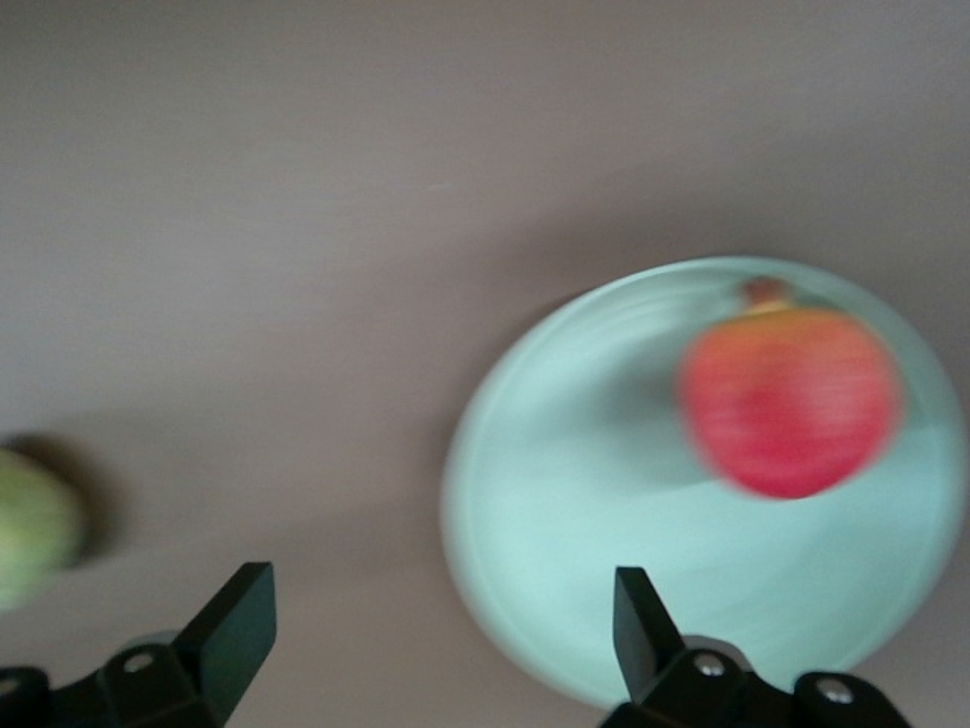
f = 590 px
the red-orange fruit @ (785,401) separation from fingertips: 14.0 cm
the green plate @ (590,514) depth: 29.6 cm
hand lateral shift for the green plate @ (590,514): Right 6.3 cm
